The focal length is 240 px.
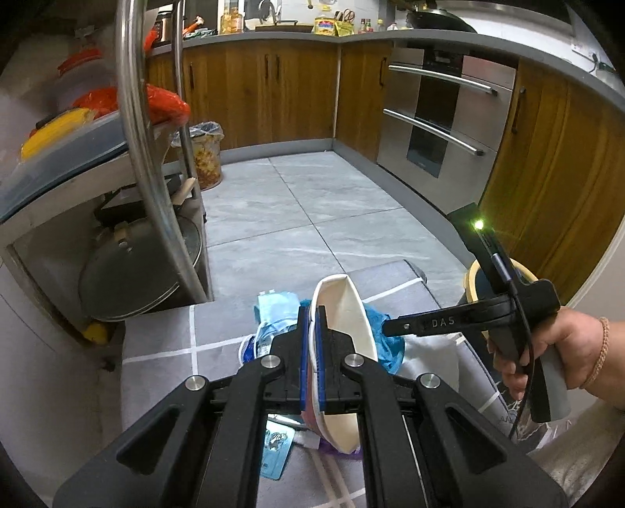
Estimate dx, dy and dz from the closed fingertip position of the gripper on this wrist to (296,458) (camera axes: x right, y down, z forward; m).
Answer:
(-0.014, 0.192, 0.065)

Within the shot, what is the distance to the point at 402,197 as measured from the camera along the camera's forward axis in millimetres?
1023

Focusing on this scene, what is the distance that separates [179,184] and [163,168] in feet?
2.448

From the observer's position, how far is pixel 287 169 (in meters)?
1.293

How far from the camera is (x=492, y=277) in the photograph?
14.6 cm

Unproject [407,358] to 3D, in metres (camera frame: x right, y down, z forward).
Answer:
(0.130, 0.136, 0.276)

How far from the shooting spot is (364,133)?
3.770ft

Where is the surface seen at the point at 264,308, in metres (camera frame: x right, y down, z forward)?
(-0.058, 0.069, 0.298)

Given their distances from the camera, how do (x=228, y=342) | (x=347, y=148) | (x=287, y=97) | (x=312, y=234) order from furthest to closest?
1. (x=347, y=148)
2. (x=287, y=97)
3. (x=312, y=234)
4. (x=228, y=342)

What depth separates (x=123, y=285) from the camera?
14.16 inches

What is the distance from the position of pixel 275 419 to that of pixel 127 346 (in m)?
0.255

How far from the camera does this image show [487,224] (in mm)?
152

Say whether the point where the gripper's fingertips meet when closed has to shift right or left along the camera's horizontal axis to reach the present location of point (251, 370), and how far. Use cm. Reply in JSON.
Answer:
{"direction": "left", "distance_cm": 1.9}

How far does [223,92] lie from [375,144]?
874 mm

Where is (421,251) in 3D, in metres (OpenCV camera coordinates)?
(0.412, -0.013, 0.816)

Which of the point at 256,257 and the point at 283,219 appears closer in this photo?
the point at 256,257

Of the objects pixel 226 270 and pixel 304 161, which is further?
pixel 304 161

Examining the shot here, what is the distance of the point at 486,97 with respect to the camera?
0.458 meters

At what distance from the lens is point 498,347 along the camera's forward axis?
14.2 centimetres

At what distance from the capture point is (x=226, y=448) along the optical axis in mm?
40

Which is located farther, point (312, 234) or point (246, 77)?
point (246, 77)

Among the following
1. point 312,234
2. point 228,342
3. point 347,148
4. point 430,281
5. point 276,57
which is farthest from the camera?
point 347,148

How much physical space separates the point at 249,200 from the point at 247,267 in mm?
415

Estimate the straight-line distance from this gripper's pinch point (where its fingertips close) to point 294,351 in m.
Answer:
0.043

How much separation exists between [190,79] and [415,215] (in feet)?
4.371

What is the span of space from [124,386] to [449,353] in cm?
46.5

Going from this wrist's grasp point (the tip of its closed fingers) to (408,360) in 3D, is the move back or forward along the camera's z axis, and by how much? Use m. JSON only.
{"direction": "forward", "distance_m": 0.144}
